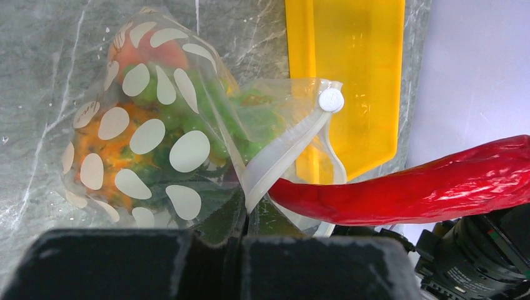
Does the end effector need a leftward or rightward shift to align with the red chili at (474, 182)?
right
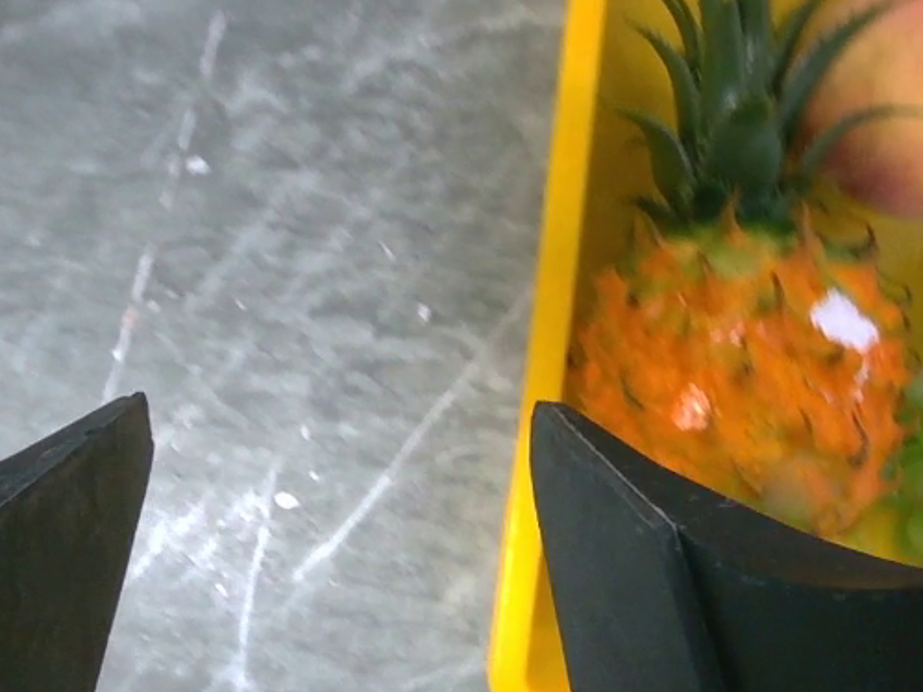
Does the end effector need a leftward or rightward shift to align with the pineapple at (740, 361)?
right
